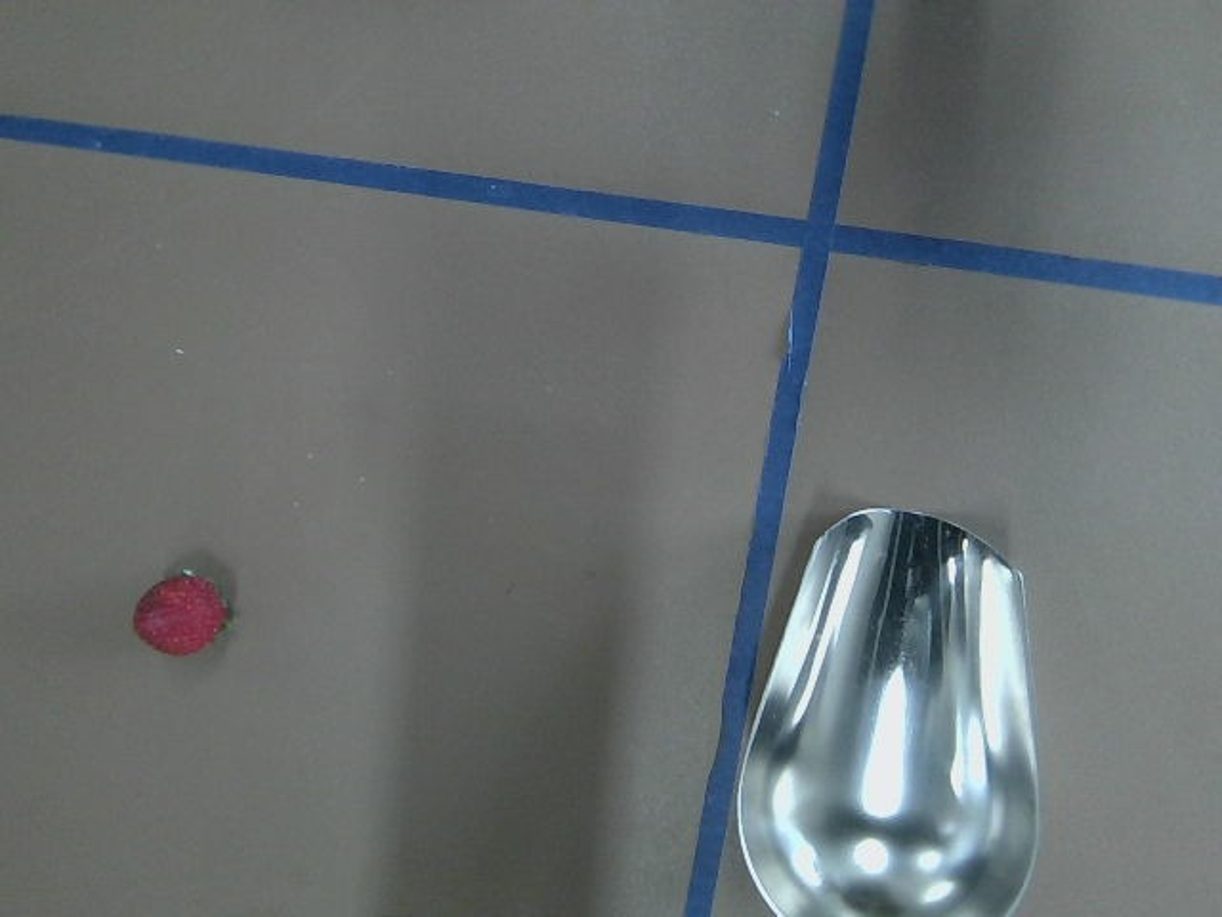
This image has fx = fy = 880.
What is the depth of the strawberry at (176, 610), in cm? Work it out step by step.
Actual span: about 3.0 cm
Edges: (152, 586), (209, 643)
Span in pixels = sqrt((209 - 152)^2 + (643 - 586)^2) = 81 px
Depth = focal length * actual span / span in pixels = 880 * 3.0 / 81 = 32.6 cm
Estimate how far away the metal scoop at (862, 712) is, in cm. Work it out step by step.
Actual span: about 9.3 cm
Edges: (758, 712), (1032, 712)
Span in pixels = 1032 - 758 = 274 px
Depth = focal length * actual span / span in pixels = 880 * 9.3 / 274 = 29.9 cm
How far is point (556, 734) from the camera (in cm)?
34.1
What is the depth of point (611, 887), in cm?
34.1
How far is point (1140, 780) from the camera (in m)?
0.31
